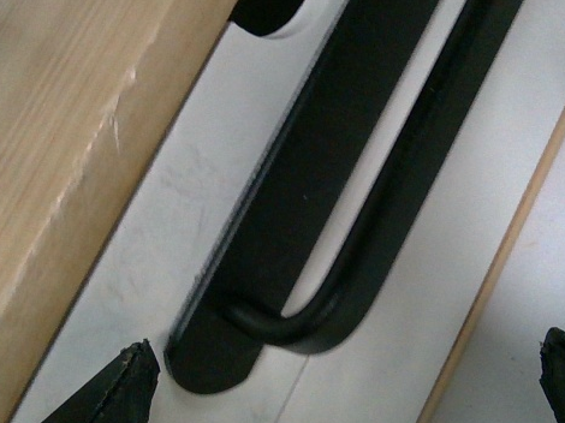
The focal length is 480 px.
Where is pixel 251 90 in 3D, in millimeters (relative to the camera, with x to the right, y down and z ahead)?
(-7, -27, 108)

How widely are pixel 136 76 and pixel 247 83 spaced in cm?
2.5

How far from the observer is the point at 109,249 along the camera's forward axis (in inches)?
3.74

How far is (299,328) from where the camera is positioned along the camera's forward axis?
0.317ft

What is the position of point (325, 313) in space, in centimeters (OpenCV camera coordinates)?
(0.9, 2.0, 9.5)

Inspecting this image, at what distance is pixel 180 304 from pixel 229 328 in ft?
0.045

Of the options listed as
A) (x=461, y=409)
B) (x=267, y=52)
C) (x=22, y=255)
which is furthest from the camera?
(x=461, y=409)

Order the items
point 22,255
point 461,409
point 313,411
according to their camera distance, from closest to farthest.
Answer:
1. point 22,255
2. point 313,411
3. point 461,409

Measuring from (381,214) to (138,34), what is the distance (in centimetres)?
6.1

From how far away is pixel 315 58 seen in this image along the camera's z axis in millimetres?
117

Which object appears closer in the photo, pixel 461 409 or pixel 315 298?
pixel 315 298

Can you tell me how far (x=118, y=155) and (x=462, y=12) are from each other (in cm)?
8.3

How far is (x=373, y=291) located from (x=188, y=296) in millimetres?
42

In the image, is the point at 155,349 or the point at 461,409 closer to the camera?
the point at 155,349

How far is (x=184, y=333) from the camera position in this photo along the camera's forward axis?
108 mm

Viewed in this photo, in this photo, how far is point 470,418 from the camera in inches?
8.62

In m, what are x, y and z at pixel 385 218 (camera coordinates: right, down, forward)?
(0.021, 0.001, 0.098)

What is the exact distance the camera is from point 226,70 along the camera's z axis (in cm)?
10.3

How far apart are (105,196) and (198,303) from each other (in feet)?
0.107

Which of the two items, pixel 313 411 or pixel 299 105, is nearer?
pixel 299 105

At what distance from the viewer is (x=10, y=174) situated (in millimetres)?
112

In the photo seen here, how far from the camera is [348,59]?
115 millimetres

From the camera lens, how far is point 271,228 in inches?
4.52
